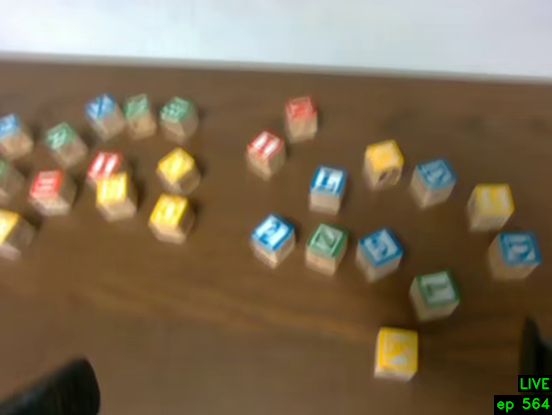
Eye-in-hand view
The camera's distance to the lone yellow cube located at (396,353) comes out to 325 millimetres.
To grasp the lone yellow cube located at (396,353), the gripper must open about 32 millimetres.
